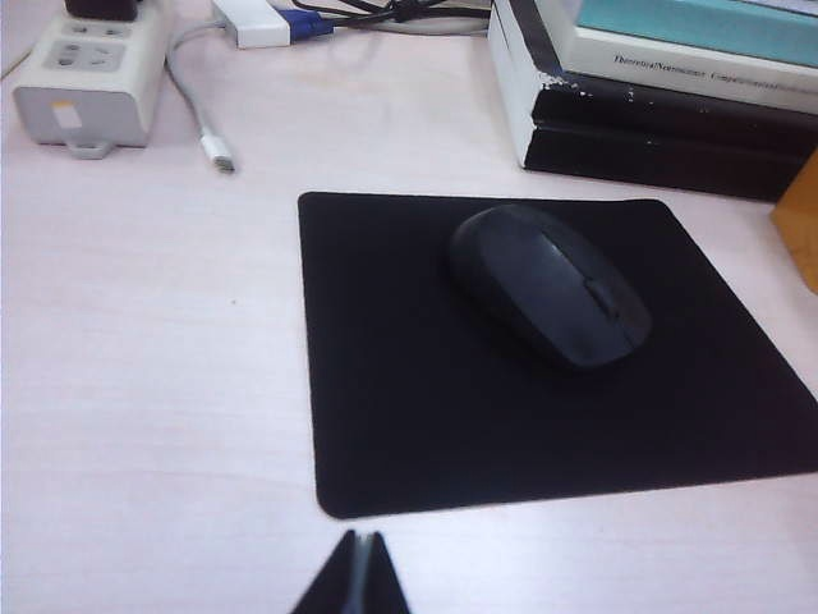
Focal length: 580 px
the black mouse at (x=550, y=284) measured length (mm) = 93
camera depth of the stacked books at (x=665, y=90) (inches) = 14
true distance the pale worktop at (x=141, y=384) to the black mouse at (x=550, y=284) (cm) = 16
